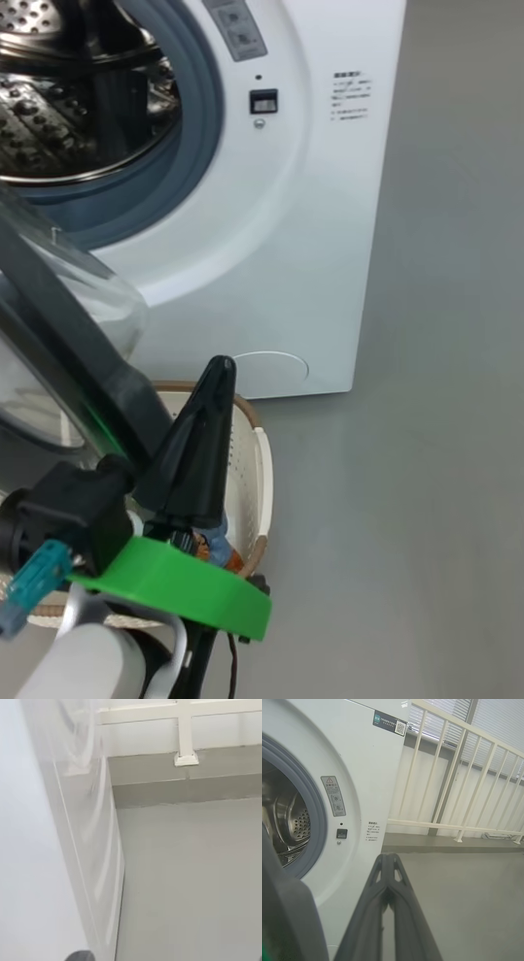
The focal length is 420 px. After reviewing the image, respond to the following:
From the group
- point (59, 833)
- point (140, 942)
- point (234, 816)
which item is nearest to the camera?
point (59, 833)

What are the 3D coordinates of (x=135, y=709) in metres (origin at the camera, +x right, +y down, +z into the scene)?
(0.012, -0.300, 1.128)

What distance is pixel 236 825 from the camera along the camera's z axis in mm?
984

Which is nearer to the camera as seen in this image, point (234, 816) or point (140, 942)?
point (140, 942)

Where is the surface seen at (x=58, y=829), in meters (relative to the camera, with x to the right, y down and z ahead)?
(-0.072, 0.001, 0.429)

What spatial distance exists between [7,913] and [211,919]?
37.6 centimetres

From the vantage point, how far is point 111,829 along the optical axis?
2.442ft

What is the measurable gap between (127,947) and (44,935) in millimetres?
234

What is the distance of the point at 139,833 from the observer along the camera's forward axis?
1.02m

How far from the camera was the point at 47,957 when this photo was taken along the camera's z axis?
507mm

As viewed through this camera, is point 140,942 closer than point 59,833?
No

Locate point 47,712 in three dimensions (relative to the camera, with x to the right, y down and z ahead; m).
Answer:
(-0.080, -0.111, 0.435)

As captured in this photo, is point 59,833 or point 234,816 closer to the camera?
point 59,833

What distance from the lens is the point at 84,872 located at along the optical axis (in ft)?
1.69

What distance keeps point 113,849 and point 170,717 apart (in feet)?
1.73

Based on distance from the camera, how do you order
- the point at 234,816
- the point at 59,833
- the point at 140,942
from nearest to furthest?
the point at 59,833 → the point at 140,942 → the point at 234,816

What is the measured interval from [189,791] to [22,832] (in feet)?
2.45

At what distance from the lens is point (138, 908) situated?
0.77 m

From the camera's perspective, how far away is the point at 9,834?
42.4 centimetres

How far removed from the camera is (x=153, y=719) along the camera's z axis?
1.14 metres

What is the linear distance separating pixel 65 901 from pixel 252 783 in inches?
30.27

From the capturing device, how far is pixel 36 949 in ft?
1.64

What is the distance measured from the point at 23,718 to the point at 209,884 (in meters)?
0.53
